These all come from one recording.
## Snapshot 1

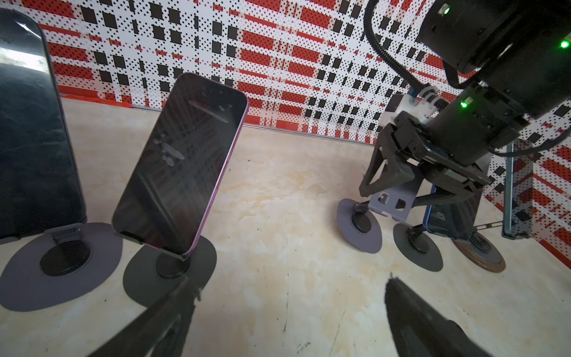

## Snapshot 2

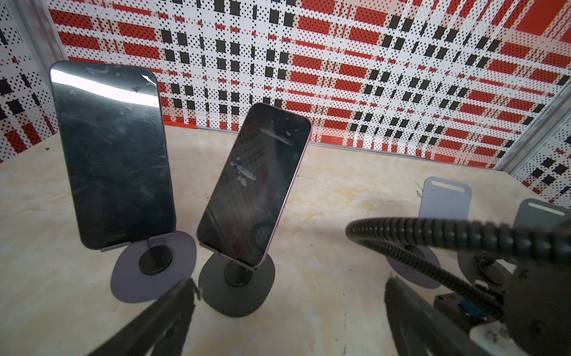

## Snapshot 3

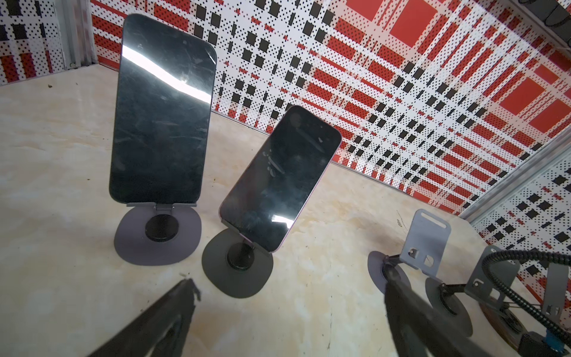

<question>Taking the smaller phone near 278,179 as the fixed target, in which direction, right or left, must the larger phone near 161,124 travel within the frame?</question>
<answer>right</answer>
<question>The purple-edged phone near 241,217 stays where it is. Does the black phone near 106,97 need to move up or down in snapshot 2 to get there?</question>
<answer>down</answer>
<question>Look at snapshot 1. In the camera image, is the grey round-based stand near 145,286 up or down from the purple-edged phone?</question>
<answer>down</answer>
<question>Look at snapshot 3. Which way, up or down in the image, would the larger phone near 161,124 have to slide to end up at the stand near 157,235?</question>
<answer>down</answer>
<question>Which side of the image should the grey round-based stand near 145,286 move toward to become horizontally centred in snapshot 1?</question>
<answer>right</answer>
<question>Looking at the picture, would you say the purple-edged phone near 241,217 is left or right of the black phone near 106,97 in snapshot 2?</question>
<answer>right</answer>
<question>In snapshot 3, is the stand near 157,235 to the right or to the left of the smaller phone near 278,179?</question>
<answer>left</answer>
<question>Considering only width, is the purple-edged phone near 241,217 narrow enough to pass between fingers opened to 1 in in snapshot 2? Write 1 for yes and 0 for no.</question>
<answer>0</answer>
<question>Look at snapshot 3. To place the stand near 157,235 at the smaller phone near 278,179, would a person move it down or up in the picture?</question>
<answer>up</answer>
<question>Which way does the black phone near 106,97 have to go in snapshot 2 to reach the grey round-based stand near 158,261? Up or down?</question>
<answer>down</answer>
